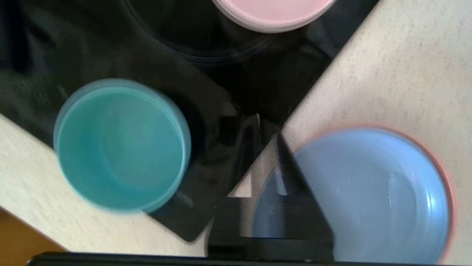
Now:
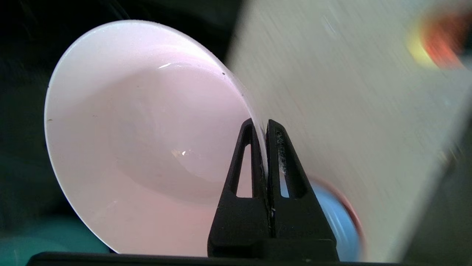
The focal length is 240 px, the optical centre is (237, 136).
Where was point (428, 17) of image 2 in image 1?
out of view
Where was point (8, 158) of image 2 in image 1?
[135, 34]
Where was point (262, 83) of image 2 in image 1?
[390, 51]
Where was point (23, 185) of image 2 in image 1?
[135, 63]
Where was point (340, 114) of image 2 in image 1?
[457, 112]
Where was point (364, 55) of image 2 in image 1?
out of view
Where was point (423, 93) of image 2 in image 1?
out of view
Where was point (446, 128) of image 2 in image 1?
out of view
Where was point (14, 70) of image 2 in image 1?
out of view
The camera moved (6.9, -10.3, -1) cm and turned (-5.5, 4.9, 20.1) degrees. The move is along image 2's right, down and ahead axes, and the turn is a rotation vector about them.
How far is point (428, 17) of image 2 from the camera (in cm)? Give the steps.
In image 1: out of view, so can't triangulate
Depth by eye: about 27.3 cm
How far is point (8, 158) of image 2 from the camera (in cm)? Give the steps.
In image 1: (135, 34)
Lens distortion: small
Corrected for the turn = (135, 34) rotated by (5.5, -4.9, -20.1) degrees = (69, 50)
Disparity in y = 50 - 158 = -108 px
Pixels from centre = 50 - 136 = -86 px
Depth = (focal length * move down - pixels from centre * move ahead) / disparity = (240 * (-10.3) - (-86) * (-1)) / (-108) = (-2472 - 86) / (-108) = -2558 / (-108) = 23.7 cm
